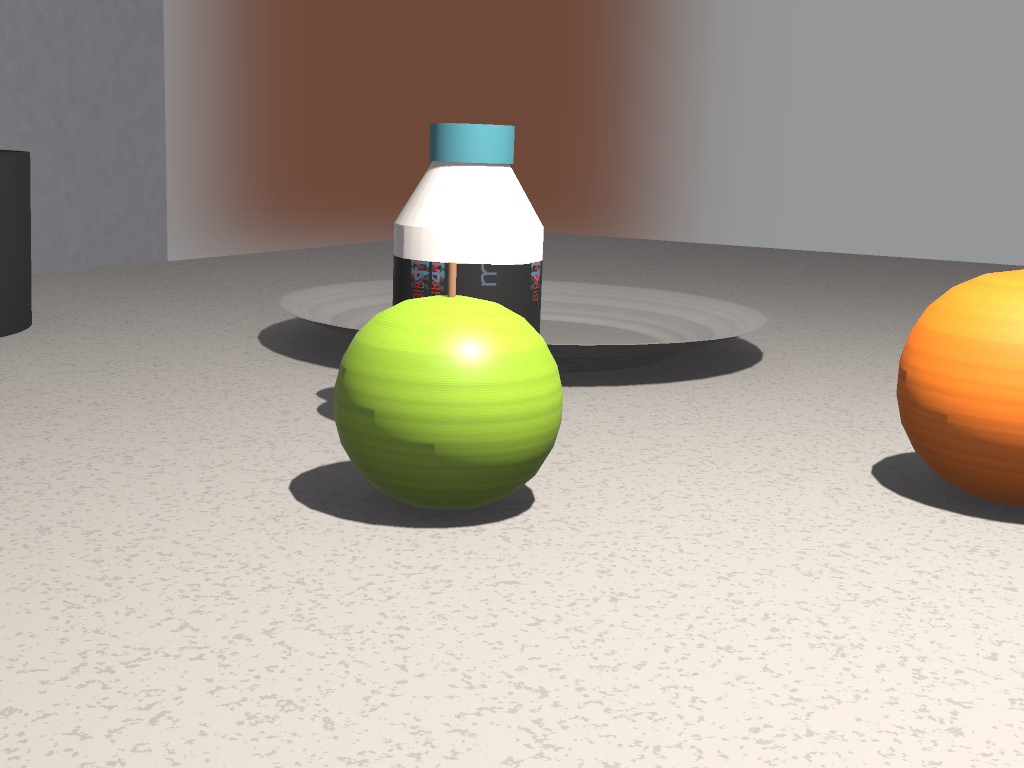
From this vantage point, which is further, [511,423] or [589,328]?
[589,328]

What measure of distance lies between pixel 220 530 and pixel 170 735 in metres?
0.121

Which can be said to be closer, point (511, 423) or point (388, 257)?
point (511, 423)

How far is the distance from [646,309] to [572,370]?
0.534ft

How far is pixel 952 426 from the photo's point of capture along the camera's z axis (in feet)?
1.221

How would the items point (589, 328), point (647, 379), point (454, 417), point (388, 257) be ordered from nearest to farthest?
point (454, 417), point (647, 379), point (589, 328), point (388, 257)

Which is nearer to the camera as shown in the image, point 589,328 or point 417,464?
point 417,464

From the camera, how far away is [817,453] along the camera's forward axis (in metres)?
0.454

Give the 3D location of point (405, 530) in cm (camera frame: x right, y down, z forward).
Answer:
(-3.0, 4.1, 34.6)

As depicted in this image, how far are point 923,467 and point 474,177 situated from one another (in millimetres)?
190

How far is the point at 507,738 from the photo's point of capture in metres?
0.226

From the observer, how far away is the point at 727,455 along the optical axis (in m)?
0.446

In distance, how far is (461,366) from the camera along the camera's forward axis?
1.103 ft

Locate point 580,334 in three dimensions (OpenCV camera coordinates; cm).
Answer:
(3.9, -2.8, 69.6)

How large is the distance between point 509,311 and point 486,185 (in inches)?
2.89

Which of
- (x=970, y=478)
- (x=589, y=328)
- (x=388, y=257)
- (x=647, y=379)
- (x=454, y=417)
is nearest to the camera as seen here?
(x=454, y=417)

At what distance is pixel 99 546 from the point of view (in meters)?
0.323

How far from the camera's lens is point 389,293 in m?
0.751

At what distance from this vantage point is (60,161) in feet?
17.381

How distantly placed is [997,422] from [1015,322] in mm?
30

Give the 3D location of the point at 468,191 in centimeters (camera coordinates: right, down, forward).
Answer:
(-1.5, -6.5, 41.6)

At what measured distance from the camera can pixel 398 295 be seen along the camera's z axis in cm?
43.0

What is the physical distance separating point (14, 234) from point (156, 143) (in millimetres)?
5515
